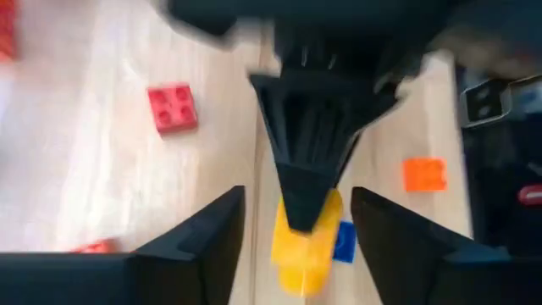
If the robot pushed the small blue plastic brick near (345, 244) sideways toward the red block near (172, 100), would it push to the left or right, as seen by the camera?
Left.

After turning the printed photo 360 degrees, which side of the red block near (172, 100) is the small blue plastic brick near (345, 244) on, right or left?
Right.

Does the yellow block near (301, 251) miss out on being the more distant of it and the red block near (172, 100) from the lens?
Yes.

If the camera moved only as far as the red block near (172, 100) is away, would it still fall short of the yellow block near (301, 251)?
No.

